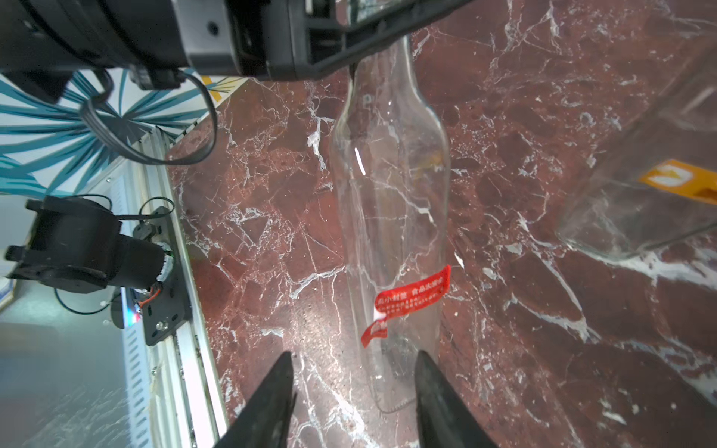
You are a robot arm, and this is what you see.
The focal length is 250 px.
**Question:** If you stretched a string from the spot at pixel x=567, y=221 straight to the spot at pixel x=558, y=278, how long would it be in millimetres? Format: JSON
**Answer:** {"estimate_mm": 51}

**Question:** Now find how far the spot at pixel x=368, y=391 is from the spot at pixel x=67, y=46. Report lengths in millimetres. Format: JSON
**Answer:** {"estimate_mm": 285}

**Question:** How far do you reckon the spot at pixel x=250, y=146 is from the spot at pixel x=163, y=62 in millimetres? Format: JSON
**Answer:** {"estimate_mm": 334}

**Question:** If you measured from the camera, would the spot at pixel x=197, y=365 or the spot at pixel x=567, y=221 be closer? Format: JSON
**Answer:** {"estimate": "spot at pixel x=567, y=221"}

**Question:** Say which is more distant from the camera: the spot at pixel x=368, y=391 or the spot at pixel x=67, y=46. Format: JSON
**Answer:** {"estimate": "spot at pixel x=368, y=391"}

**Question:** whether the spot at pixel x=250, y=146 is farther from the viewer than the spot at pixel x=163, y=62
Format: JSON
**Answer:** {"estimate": true}

